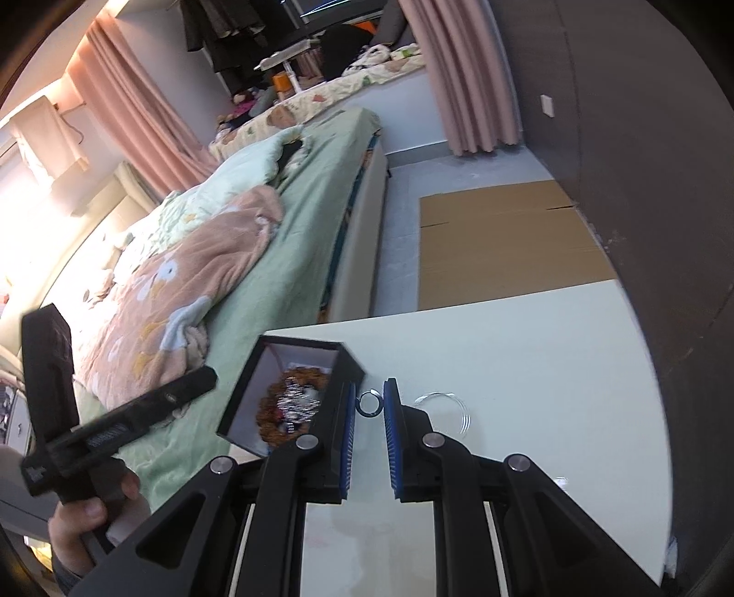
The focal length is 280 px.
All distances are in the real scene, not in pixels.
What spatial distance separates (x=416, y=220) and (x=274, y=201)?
72.3cm

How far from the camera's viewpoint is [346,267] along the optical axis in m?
0.70

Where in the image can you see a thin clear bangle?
(447, 409)

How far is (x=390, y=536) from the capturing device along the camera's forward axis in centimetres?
17.7

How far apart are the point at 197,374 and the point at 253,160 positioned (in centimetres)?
83.3

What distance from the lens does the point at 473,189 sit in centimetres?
116.1

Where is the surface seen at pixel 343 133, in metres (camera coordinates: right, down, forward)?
(-0.091, -0.704, 0.932)

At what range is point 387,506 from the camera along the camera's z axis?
7.68 inches

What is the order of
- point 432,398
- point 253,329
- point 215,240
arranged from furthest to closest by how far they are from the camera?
point 215,240
point 253,329
point 432,398

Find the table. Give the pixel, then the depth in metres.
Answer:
(528,368), 0.219 metres

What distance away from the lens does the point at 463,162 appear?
1.34 m

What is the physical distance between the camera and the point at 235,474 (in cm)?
6.4

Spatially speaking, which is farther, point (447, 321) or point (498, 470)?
point (447, 321)

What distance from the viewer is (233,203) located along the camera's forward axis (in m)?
0.62

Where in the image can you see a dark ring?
(369,404)

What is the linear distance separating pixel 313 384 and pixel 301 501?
8.12 inches

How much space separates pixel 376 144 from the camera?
1.25 m

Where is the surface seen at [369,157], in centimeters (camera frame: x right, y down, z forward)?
(1.0, -68.8, 109.8)

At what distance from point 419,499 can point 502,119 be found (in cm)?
165.8

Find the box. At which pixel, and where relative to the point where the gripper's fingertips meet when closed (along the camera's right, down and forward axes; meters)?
[342, 372], offset (-0.022, 0.014, 0.112)

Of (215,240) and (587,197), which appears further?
(587,197)
